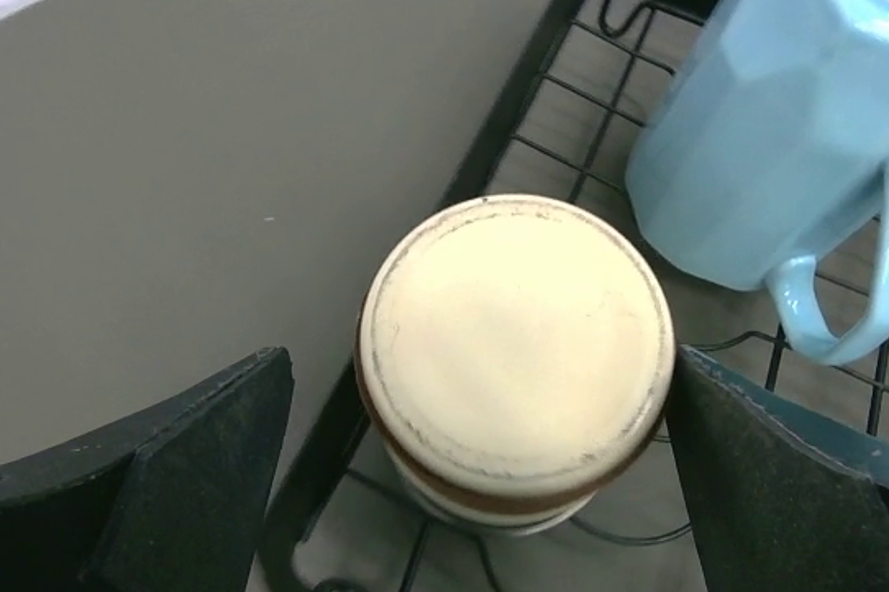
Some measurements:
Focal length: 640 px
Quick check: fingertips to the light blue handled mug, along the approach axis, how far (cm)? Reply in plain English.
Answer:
The approach depth from the fingertips to the light blue handled mug is about 6 cm.
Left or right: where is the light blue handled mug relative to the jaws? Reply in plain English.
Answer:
In this image, the light blue handled mug sits on the gripper's right.
